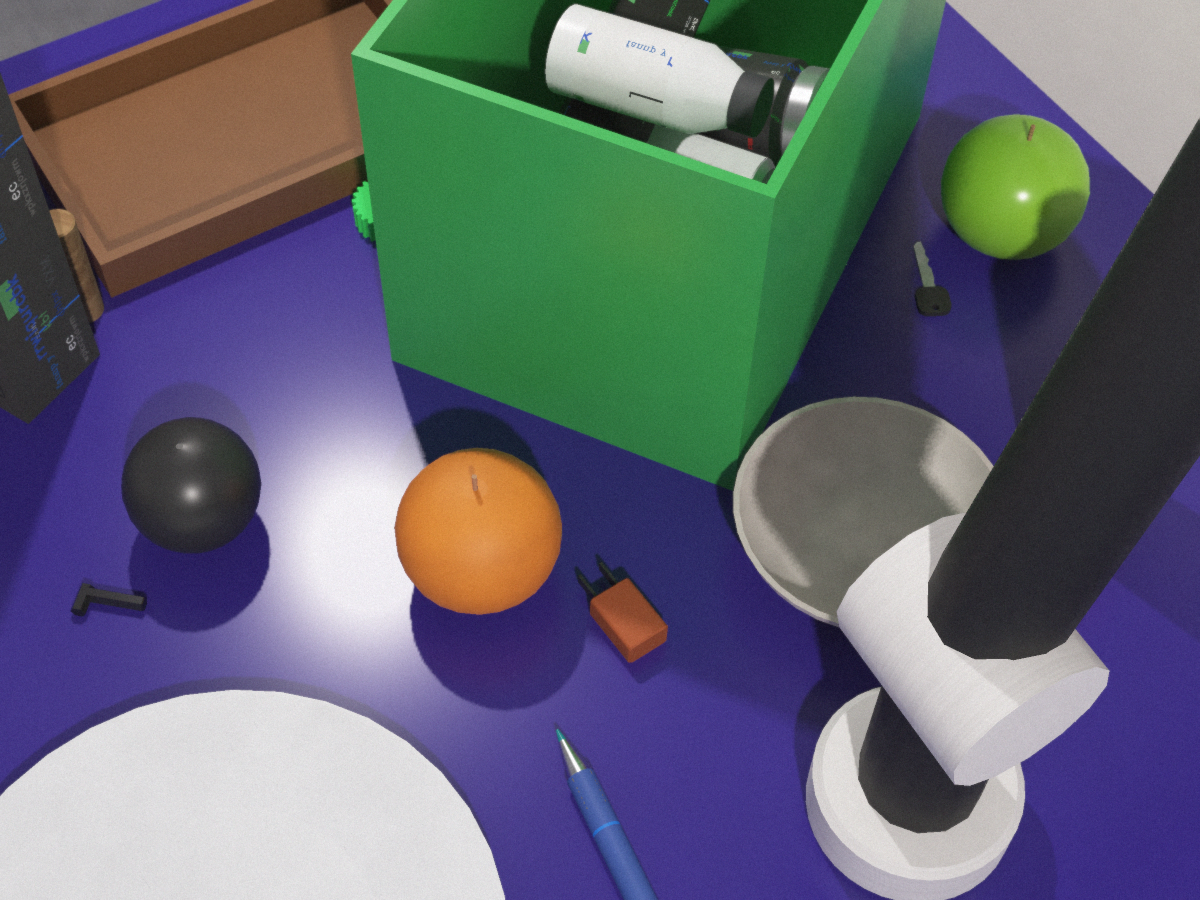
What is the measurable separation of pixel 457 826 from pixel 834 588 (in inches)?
8.76

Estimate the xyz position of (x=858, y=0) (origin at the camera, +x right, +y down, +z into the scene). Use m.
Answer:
(0.149, -0.258, 1.010)

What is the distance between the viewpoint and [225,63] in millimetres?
1078

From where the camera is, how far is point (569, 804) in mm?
809

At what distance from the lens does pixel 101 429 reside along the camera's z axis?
3.033ft

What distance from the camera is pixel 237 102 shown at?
1059 mm

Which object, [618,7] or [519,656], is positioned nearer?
[519,656]

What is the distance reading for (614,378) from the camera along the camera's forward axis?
0.877 m

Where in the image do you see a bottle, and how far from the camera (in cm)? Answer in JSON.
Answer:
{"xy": [654, 75], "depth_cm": 85.7}

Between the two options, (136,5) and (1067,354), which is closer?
(1067,354)

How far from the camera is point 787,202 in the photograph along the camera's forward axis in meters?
0.758

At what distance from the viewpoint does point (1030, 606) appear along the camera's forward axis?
2.034 feet

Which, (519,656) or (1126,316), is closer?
(1126,316)

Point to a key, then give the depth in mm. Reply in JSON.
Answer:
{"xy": [928, 289], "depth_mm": 984}

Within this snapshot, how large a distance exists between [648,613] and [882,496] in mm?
145

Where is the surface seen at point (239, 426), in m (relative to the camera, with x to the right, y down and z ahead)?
(-0.190, -0.012, 0.927)

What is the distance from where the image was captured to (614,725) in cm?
83.2

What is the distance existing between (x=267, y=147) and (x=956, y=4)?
1.961 feet
